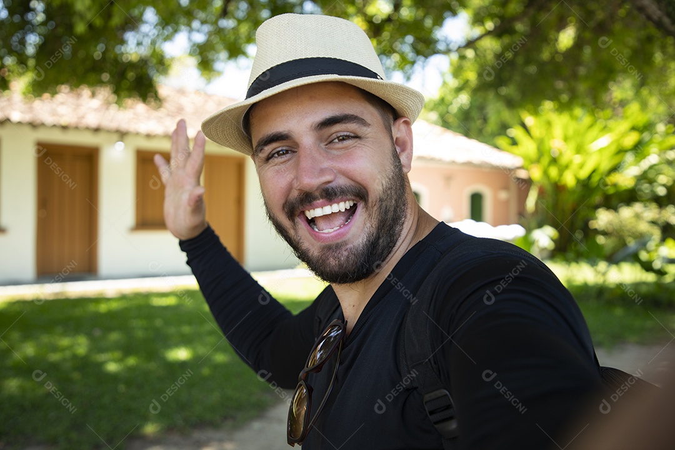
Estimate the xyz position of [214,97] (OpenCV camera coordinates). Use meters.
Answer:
(-3.55, -3.69, 16.03)

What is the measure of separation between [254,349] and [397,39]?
10.8ft

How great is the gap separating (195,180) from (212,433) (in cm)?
263

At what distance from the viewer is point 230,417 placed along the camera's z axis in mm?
4496

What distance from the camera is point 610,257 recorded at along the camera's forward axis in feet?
37.3

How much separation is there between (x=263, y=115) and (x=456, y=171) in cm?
1663

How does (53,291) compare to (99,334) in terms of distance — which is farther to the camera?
(53,291)

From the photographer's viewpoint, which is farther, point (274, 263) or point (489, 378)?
point (274, 263)

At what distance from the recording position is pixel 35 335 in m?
6.62

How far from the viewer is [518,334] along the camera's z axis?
0.88 m

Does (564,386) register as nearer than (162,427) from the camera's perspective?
Yes

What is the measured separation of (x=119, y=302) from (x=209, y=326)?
2.26 meters

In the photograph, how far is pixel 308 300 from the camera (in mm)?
9289

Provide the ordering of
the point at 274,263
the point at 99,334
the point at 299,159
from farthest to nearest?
the point at 274,263, the point at 99,334, the point at 299,159

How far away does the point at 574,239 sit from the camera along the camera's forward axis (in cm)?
1165

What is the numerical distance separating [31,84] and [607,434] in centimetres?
614

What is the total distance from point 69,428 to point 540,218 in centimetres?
1191

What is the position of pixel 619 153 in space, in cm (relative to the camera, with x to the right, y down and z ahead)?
(570, -145, 1122)

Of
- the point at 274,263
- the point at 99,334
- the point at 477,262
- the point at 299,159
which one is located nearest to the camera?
the point at 477,262

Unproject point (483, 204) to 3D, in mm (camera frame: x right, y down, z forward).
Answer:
(5064, -705, 19266)

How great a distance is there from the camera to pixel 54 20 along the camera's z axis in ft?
16.4

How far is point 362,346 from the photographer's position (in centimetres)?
136

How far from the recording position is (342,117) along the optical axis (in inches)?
62.1
